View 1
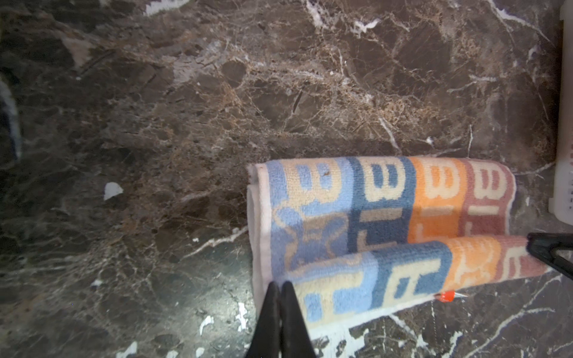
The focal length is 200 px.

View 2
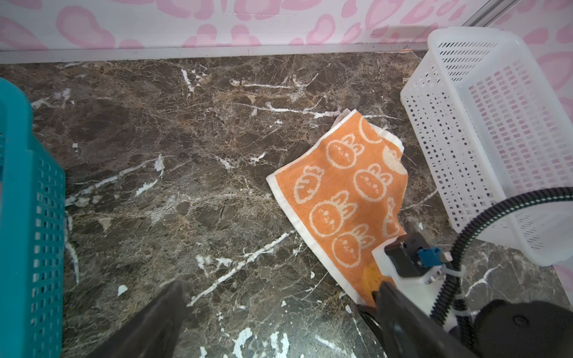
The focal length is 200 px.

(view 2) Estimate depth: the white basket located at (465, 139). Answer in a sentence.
Looking through the camera, the white basket located at (465, 139) is about 11.6 inches away.
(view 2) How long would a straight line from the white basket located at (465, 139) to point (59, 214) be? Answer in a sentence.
The straight-line distance between the white basket located at (465, 139) and point (59, 214) is 20.5 inches.
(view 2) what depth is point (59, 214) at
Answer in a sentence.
Point (59, 214) is at a depth of 8.4 inches.
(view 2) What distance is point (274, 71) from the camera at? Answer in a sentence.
In camera coordinates, point (274, 71) has a depth of 13.9 inches.
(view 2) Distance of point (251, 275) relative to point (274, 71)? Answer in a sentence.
The distance of point (274, 71) from point (251, 275) is about 12.2 inches.
